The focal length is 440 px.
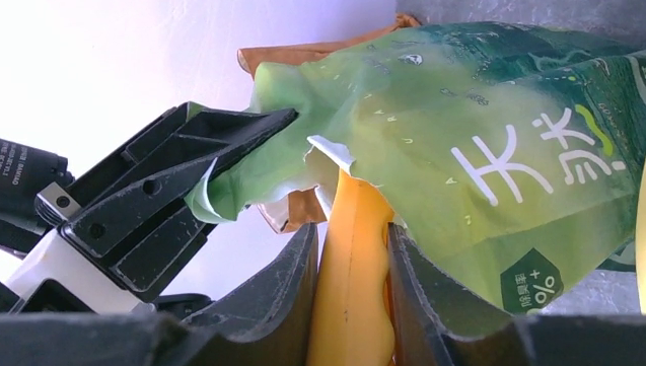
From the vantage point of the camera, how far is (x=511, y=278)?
15.7 centimetres

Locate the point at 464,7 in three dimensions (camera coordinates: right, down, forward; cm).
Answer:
(17.0, -20.9, 50.7)

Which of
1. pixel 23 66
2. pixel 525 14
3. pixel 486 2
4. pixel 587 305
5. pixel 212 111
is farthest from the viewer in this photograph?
pixel 23 66

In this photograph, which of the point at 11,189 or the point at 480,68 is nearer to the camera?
the point at 480,68

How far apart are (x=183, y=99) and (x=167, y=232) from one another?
62.0 centimetres

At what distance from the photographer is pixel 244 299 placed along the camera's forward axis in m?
0.086

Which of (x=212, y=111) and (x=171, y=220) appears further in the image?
(x=212, y=111)

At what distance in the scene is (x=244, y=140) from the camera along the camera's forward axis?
22.6cm

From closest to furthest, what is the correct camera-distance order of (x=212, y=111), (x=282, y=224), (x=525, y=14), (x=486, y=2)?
(x=212, y=111)
(x=525, y=14)
(x=486, y=2)
(x=282, y=224)

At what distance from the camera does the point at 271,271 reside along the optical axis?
0.103 m

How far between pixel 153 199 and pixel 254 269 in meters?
0.776

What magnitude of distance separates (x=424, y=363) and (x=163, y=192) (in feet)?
0.639

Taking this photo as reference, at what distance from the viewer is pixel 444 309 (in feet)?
0.251

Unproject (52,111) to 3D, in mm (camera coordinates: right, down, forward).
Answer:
(-459, -123, 778)

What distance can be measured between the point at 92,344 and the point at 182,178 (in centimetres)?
20.2

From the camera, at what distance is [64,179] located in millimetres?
297

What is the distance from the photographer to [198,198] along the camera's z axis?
0.232 m

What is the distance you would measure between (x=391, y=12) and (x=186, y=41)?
0.375 meters

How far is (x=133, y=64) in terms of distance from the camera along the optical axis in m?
0.773

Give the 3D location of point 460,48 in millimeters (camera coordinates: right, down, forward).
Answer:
(76, -74, 233)

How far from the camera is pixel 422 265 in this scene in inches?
4.06

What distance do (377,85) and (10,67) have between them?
2.521 ft

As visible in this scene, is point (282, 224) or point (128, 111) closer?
point (282, 224)
